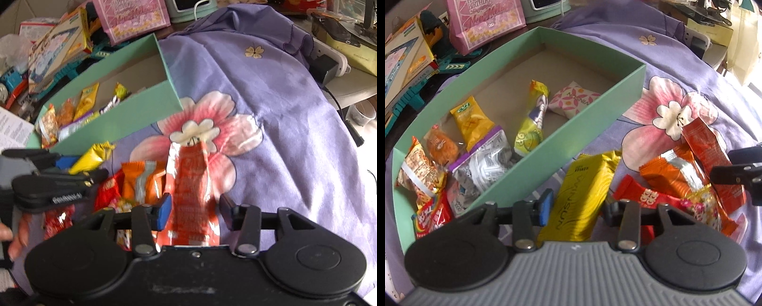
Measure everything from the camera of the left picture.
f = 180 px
**Quick one: how much further out is the spot at pixel column 175, row 26 than the spot at pixel column 211, row 127 (inches)?**
about 9.6 inches

**Depth of the red-orange packet located at column 191, row 188 from the viewer (inches)?**
about 6.0 inches

**Distance of the spot at pixel column 268, row 47 from the lens (inches)?**
about 10.8 inches

**What's the depth to the spot at pixel column 335, row 185 (inches)?**
about 5.8 inches

**For the log: distance between the red-orange packet located at column 191, row 188 and the spot at pixel column 315, row 105 (inches)?**
about 8.4 inches

**what is distance between the spot at pixel column 159, row 70 and the spot at pixel column 283, row 99
In inches, please.**
about 9.5 inches

